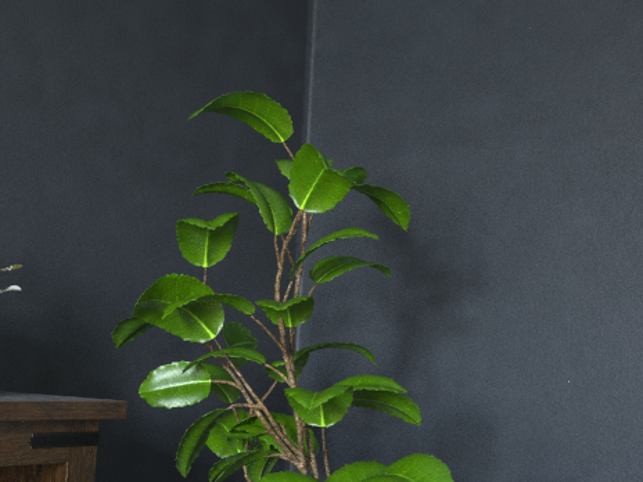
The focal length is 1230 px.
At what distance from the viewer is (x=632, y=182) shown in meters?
3.56

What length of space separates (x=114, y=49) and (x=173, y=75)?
26cm

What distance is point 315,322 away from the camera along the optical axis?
13.5ft

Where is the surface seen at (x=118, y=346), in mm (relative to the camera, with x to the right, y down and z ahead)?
(-534, 277, 3263)

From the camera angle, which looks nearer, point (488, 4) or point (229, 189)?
point (229, 189)

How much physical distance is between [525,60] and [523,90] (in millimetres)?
97

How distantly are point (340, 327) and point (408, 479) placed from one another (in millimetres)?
1657

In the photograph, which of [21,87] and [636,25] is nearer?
[21,87]

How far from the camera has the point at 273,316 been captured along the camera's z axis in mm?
2847

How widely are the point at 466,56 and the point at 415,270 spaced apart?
71 centimetres

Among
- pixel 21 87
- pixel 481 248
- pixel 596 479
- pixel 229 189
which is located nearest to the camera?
pixel 229 189

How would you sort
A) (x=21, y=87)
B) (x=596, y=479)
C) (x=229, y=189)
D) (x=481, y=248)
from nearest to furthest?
(x=229, y=189)
(x=21, y=87)
(x=596, y=479)
(x=481, y=248)

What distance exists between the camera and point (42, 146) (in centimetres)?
320

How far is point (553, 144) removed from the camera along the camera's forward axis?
371 cm

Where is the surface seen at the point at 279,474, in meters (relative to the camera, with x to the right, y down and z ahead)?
(-0.09, 0.50, 2.67)

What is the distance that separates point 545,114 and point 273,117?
3.72ft

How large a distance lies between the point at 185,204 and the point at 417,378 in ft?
3.00

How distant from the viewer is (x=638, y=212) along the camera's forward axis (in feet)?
11.6

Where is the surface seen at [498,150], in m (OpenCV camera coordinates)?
(0.55, -0.28, 3.81)

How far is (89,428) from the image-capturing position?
2.74 meters

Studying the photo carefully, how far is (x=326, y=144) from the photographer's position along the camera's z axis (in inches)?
164

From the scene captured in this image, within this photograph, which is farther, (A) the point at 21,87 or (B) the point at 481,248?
(B) the point at 481,248

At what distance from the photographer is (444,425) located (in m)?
3.82
